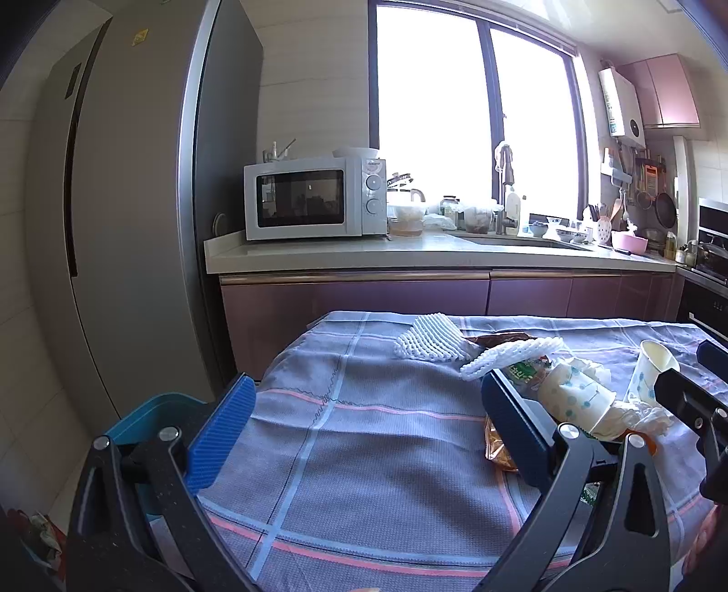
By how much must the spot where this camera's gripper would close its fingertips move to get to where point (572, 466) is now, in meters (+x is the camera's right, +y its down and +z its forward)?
(0.053, 0.009, -0.084)

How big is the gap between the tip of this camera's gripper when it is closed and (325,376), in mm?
192

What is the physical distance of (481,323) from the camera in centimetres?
44.4

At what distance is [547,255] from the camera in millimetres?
711

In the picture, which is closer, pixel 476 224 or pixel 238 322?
pixel 238 322

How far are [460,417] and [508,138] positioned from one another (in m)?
1.56

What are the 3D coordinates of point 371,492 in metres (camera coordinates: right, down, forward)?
(0.003, 0.144, 0.169)

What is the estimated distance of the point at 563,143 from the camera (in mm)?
1255

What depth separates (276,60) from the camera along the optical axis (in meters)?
0.91

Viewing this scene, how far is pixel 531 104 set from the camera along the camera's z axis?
1168mm

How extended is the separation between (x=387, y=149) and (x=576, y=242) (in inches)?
42.34

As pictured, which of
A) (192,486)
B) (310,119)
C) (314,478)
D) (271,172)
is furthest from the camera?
(310,119)

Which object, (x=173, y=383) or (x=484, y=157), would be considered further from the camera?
(x=484, y=157)

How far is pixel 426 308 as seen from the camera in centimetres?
71.4

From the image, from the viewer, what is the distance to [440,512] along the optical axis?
147 mm

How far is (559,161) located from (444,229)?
102.4 cm

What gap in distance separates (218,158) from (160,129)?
24.9 cm

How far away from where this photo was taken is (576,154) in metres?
1.28

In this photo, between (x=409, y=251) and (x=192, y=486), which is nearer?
(x=192, y=486)

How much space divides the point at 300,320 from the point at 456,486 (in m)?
0.59

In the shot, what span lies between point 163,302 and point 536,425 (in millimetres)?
737

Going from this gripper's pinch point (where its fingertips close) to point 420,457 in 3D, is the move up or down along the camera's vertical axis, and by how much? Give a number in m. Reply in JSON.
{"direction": "down", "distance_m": 0.095}

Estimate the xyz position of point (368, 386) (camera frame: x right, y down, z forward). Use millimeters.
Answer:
(2, 100, 296)

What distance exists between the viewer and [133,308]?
0.55 m

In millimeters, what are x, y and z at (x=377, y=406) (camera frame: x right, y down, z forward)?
(11, 111, 264)

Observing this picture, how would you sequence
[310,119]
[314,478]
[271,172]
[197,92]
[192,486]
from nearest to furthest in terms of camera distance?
[192,486] → [314,478] → [197,92] → [271,172] → [310,119]

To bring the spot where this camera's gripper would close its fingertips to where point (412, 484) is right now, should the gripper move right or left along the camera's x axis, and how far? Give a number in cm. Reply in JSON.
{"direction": "right", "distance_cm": 3.4}
